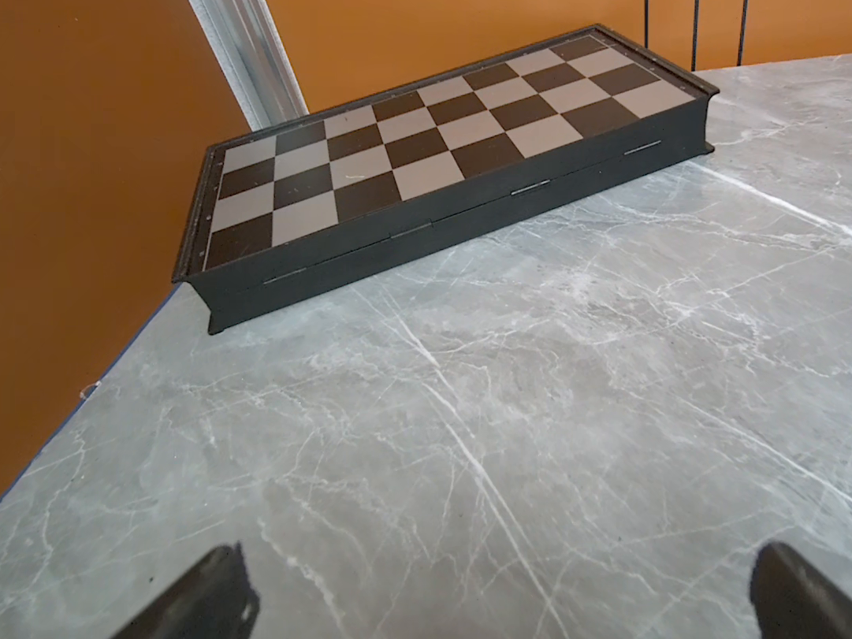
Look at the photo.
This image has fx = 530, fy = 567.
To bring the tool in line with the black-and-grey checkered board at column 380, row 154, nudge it left.
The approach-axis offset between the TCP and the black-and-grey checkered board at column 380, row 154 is 260mm.
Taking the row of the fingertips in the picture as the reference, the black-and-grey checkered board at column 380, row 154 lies above it.
